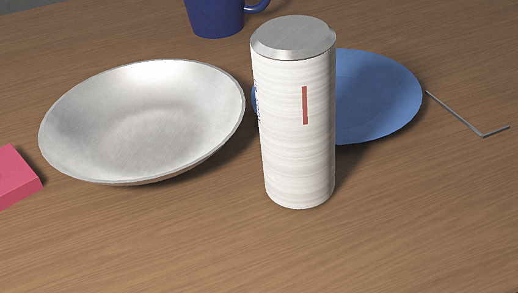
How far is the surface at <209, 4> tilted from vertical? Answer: 5°
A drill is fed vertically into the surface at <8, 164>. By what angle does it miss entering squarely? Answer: 0°
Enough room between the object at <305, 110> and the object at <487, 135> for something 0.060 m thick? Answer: yes
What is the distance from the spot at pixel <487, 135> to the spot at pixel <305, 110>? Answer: 0.191 m
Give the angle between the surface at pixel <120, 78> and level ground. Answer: 49°
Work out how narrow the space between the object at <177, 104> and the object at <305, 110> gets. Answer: 0.032 m
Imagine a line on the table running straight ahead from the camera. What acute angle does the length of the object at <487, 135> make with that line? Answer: 19°
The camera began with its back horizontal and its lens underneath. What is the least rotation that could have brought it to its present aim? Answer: 50°
